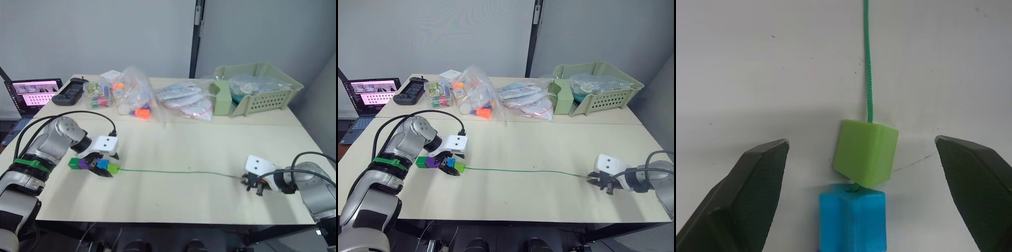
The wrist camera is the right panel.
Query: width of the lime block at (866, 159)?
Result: 3.1cm.
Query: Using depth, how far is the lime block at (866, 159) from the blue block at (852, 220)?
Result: 2.8cm.
